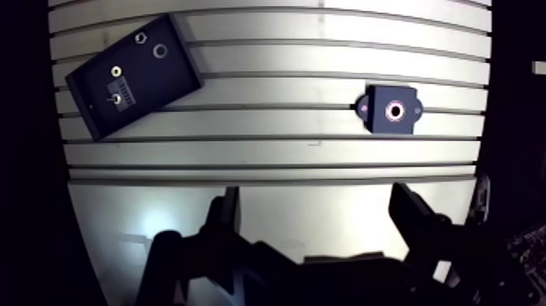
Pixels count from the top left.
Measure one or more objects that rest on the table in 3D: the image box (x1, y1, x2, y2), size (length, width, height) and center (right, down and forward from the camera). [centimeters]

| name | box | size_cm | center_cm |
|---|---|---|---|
| dark blue tray | [66, 15, 203, 141] | [20.4, 13.0, 2.9] | [-22.2, -11.8, 44.2] |

